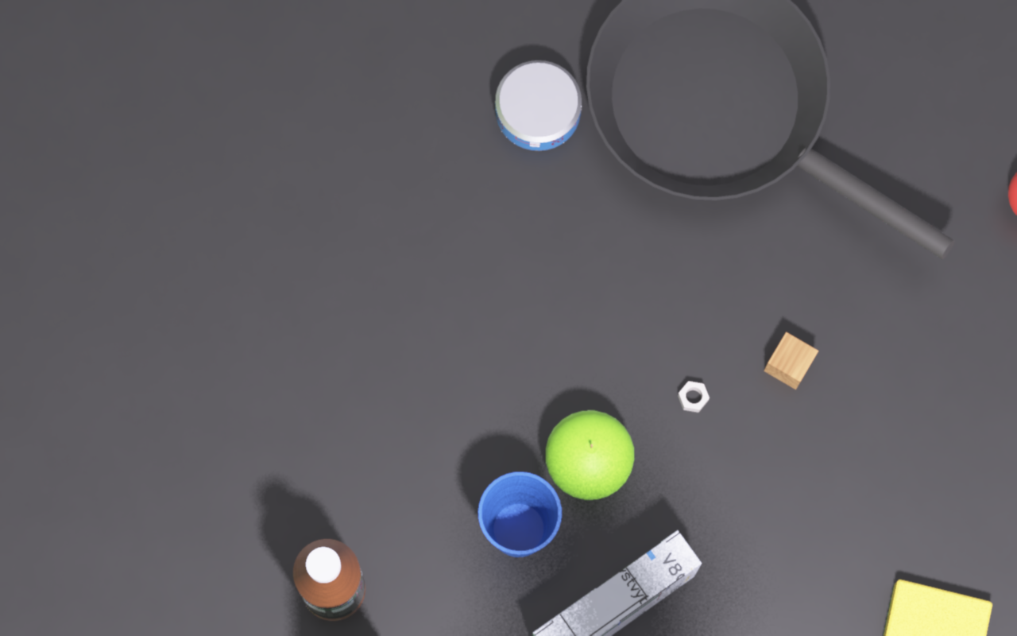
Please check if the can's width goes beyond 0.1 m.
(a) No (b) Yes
a
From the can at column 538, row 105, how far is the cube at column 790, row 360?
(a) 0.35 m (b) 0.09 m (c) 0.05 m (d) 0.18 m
a
